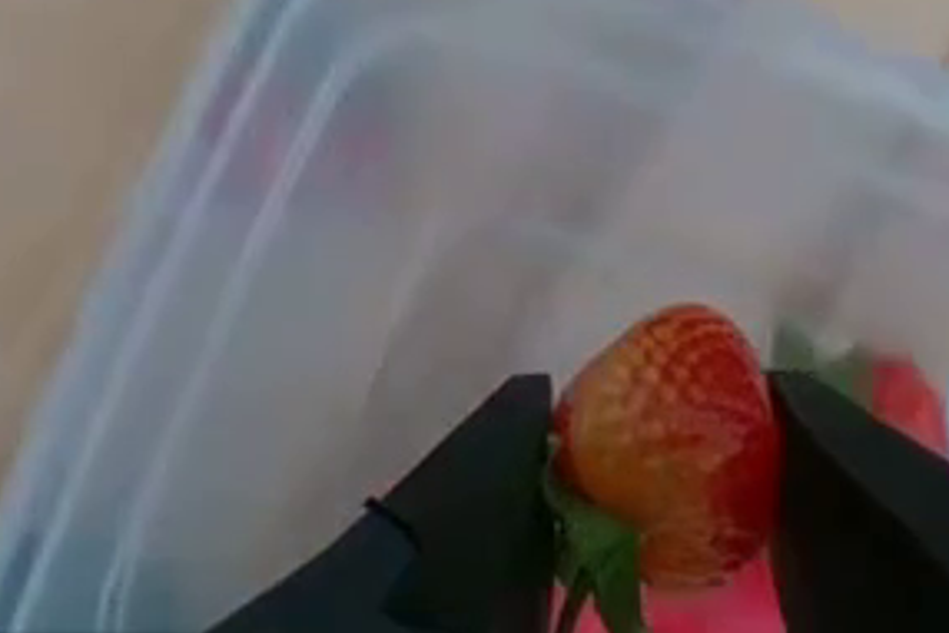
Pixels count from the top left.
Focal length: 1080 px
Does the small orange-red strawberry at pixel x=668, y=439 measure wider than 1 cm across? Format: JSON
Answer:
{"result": true}
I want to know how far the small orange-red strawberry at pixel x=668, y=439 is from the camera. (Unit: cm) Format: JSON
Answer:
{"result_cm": 9.1}
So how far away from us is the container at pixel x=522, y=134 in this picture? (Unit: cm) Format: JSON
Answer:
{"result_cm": 21.5}
